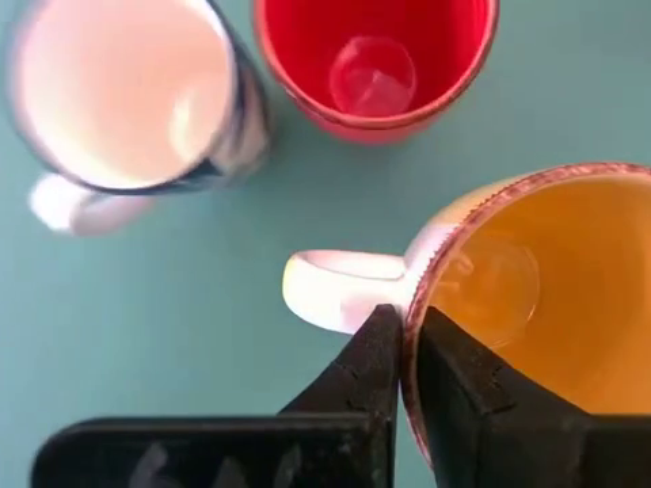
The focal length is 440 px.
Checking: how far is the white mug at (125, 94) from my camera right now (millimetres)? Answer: 166 mm
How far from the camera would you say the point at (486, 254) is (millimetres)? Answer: 151 mm
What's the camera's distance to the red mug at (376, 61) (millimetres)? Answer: 253 mm
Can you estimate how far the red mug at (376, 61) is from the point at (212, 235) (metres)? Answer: 0.142 m
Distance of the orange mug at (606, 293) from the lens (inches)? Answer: 5.1 in
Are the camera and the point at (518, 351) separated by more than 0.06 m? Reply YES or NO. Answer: YES
